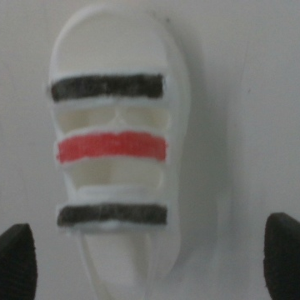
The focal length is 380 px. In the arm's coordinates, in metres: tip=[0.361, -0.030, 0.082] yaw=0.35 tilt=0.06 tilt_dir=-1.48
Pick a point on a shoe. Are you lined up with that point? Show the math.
Shoe: at (113, 158)
Where the gripper would land: (153, 215)
Gap right in the picture ≈ -0.014 m
Gap up in the picture ≈ 0.019 m
Picture right, in the arm's axes = (cos(yaw), sin(yaw)) = (cos(0.35), sin(0.35)) = (0.939, 0.343)
Picture up, in the arm's axes = (-sin(yaw), cos(yaw)) = (-0.343, 0.939)
Move = gap right × picture right + gap up × picture up = -0.014 × (0.939, 0.343) + 0.019 × (-0.343, 0.939) = (-0.020, 0.013) m
Target = tip + move = (0.361, -0.030) + (-0.020, 0.013) = (0.341, -0.017) m
Distance to move = √((-0.020)² + 0.013²) = 0.024 m
Lined up (within 0.02 m)? 0.024 ≥ 0.02, so no
